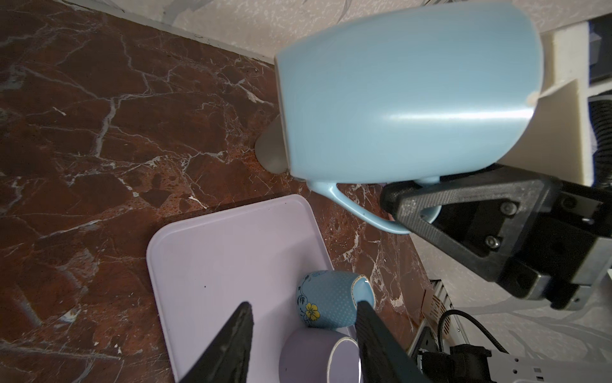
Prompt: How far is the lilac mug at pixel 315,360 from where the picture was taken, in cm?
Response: It's 26 centimeters away.

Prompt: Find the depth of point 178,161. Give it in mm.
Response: Around 304 millimeters.

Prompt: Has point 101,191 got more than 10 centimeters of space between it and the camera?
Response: yep

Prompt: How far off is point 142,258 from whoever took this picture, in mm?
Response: The depth is 242 millimeters.

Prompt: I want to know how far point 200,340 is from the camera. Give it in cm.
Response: It's roughly 25 centimeters from the lens.

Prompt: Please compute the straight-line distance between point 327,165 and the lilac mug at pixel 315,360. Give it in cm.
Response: Just about 26 centimeters.

